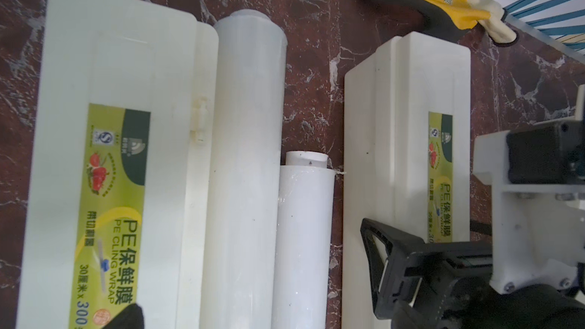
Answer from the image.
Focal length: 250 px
Is the label at x=118, y=128 right of the gripper or left of it? Answer in a sentence.
Pretty sure it's left.
Estimate how far from the lens the label at x=118, y=128 is. Answer in a sentence.
The label at x=118, y=128 sits about 13.6 cm away.
Can you see if the plastic wrap roll at x=235, y=311 is left of the fingertips?
yep
Check the wrist cam and decide if the hand goes up or down to aim at the label at x=118, y=128. Answer in a sentence.
That's a move up.
